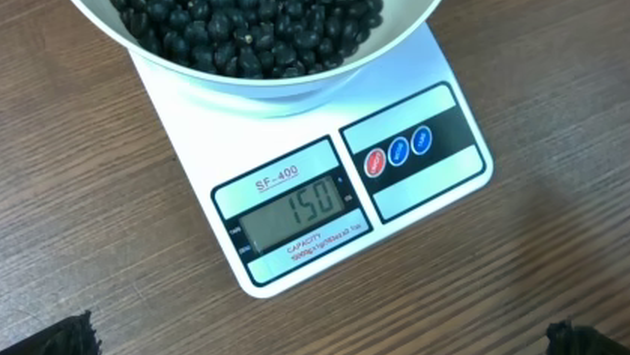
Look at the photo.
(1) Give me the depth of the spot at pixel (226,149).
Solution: 25.1 cm
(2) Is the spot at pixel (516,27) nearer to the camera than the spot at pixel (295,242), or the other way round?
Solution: the spot at pixel (295,242)
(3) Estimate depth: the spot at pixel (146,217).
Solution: 26.5 cm
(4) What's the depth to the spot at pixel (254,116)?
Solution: 25.2 cm
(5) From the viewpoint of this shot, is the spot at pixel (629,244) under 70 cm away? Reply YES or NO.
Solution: YES
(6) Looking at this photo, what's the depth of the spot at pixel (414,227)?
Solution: 27.7 cm
